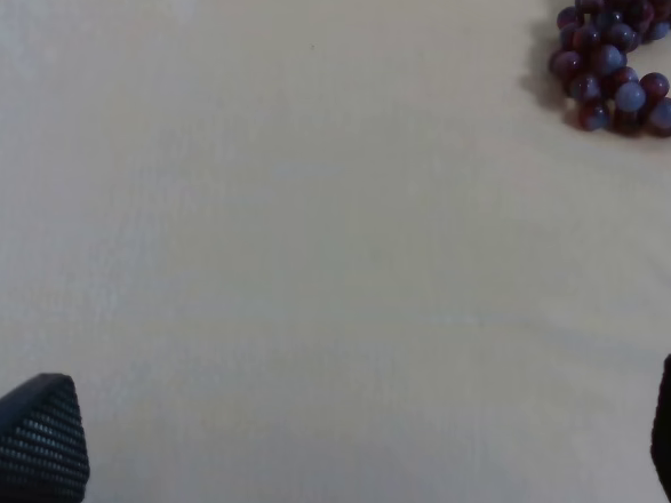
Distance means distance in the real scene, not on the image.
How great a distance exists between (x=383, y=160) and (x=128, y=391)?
0.697 feet

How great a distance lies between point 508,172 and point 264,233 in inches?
6.41

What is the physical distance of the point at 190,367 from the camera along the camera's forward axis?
38.4 centimetres

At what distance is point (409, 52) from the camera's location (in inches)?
20.18

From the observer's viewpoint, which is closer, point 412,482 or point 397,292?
point 412,482

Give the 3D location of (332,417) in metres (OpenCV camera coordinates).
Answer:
(-0.002, 0.088, 0.368)

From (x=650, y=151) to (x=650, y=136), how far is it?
13 millimetres

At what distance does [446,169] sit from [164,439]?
0.781ft

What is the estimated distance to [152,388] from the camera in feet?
1.240

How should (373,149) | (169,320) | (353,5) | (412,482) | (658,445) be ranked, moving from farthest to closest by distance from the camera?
(353,5), (373,149), (169,320), (412,482), (658,445)

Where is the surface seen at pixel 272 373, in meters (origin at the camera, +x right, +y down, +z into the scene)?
(-0.034, 0.067, 0.382)

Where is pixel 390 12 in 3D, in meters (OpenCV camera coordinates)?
(0.042, -0.183, 0.535)

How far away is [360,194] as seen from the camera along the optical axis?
0.444 meters

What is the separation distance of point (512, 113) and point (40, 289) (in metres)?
0.323

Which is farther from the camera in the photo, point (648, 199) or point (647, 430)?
point (648, 199)

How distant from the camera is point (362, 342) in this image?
0.391 m

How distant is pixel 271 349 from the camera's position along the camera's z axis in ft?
1.276

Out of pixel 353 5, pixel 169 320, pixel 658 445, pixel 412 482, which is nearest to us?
pixel 658 445

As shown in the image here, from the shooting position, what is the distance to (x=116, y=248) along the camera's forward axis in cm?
42.5

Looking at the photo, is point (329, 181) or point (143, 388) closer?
point (143, 388)

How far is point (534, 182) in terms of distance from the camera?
44.8 centimetres

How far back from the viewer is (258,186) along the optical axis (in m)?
0.449

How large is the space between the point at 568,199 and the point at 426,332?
132mm
